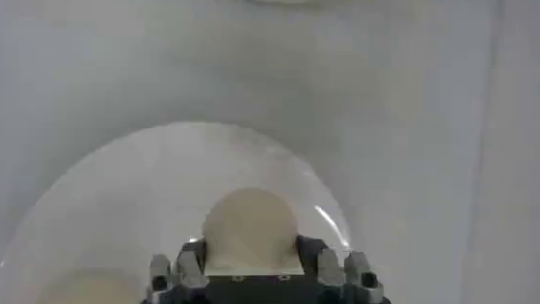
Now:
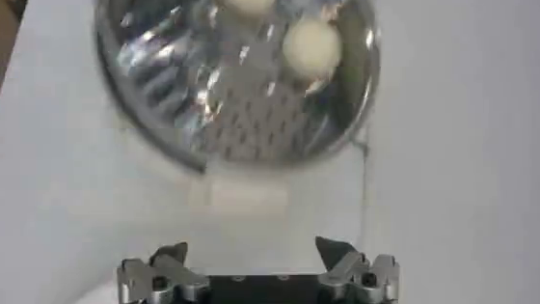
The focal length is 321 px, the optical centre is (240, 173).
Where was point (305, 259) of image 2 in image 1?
[415, 129]
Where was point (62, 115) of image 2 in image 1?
out of view
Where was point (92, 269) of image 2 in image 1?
[109, 121]
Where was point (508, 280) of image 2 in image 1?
out of view
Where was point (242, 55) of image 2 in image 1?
out of view
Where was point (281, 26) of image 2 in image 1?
out of view
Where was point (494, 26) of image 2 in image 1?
out of view
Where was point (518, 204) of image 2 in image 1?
out of view
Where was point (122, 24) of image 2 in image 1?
out of view
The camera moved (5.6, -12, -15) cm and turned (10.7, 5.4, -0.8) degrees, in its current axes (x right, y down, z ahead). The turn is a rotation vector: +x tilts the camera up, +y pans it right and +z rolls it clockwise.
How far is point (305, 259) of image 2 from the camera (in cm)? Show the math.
Same point in image 1: (415, 129)
Lens distortion: small
Without the rotation = (415, 129) rotated by (-10.7, -5.4, 0.8) degrees = (377, 192)
Parallax in x = 377 - 305 = 72 px
Pixels from centre = 377 - 240 = 137 px
Depth = (focal length × move right - pixels from centre × move ahead) / parallax = (321 × 5.6 - 137 × (-15)) / 72 = (1797.6 - (-2055)) / 72 = 3852.6 / 72 = 53.5 cm
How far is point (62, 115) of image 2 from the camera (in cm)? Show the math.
Same point in image 1: out of view, so can't triangulate
Estimated depth ≈ 42.3 cm
